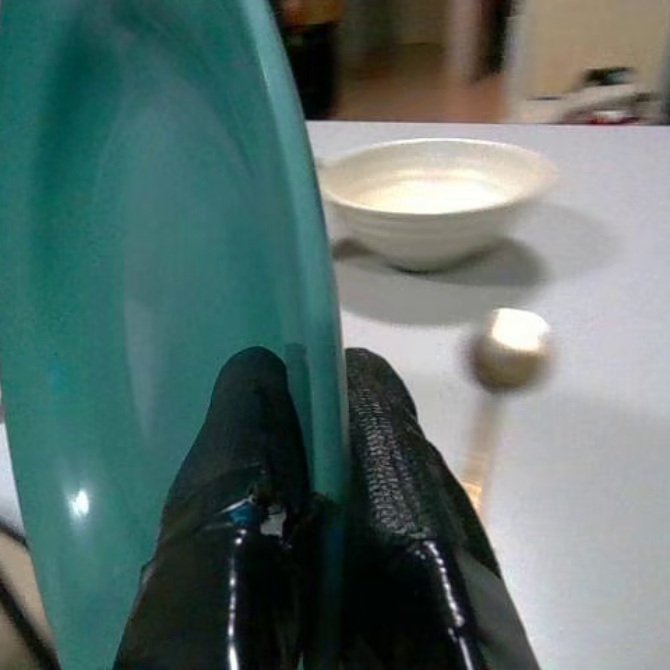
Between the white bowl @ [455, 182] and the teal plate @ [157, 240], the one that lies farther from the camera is the white bowl.
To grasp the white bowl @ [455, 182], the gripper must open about 118 millimetres.
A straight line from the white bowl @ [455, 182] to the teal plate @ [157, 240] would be 332 millimetres long.
